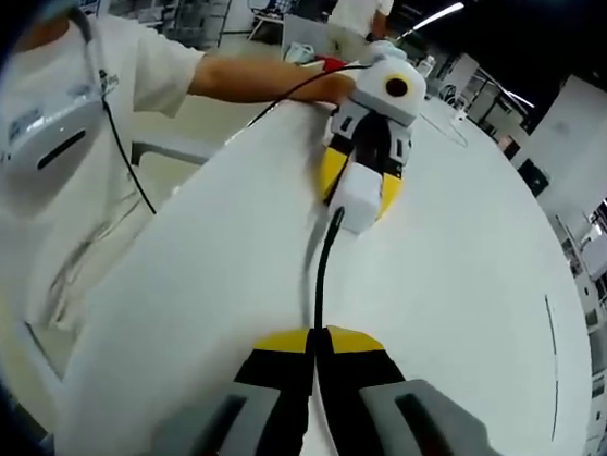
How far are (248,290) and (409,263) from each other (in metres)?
0.141

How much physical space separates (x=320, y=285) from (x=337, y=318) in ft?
0.086

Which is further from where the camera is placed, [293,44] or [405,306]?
[293,44]

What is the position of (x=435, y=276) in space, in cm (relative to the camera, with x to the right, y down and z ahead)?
(12.6, 4.7, 19.1)

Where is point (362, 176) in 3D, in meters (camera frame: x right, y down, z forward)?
(0.051, -0.044, 0.190)

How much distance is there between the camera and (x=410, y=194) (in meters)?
0.264

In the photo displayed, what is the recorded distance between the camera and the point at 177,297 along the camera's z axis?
120 millimetres

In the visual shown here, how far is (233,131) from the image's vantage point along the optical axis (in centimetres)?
166.6

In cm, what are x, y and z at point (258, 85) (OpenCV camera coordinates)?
(-7.6, -23.0, 31.6)

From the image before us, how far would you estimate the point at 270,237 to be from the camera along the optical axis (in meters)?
0.167

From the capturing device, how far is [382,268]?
0.590 ft

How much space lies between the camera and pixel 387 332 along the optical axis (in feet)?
0.475

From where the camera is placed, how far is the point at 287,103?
0.324 m

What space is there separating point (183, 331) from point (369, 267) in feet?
0.465

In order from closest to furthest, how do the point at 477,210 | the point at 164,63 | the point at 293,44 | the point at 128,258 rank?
the point at 128,258
the point at 164,63
the point at 477,210
the point at 293,44

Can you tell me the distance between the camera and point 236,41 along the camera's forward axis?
150.13 inches

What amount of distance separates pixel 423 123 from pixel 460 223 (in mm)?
411

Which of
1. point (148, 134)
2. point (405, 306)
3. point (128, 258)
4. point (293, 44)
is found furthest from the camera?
point (293, 44)

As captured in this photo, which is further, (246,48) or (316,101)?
(246,48)

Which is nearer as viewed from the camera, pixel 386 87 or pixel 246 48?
pixel 386 87

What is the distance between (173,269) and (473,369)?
0.258m

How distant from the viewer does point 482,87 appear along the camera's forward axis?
11.152 ft

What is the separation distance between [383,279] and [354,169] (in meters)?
0.097
